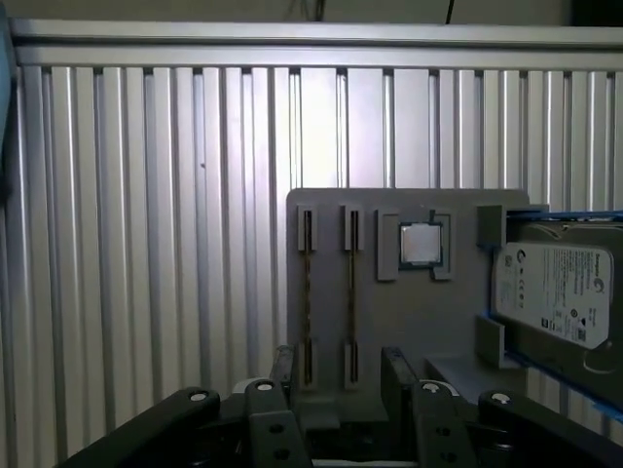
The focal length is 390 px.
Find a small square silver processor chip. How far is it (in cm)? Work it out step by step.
Pixel: (421, 238)
Endpoints: (420, 223), (420, 264)
Span in the image = 264 - 223 = 41 px
Actual span ≈ 3.3 cm
Depth = focal length × actual span / span in the image = 390 × 3.3 / 41 = 31.4 cm
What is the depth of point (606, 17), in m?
0.334
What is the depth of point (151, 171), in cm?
31.3
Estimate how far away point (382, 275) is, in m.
0.310
